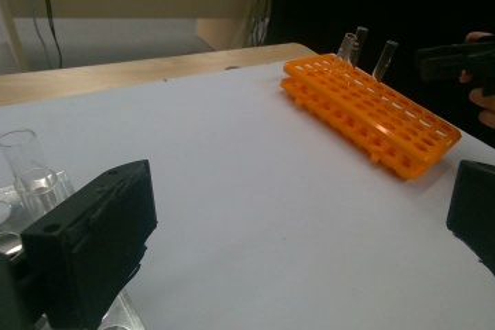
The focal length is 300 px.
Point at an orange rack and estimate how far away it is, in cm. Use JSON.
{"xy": [406, 138], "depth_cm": 36.5}
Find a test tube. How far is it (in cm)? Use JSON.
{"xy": [392, 44], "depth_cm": 39.4}
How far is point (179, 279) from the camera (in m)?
0.22
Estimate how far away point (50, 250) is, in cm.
5.5
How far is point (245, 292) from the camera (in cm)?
22.5
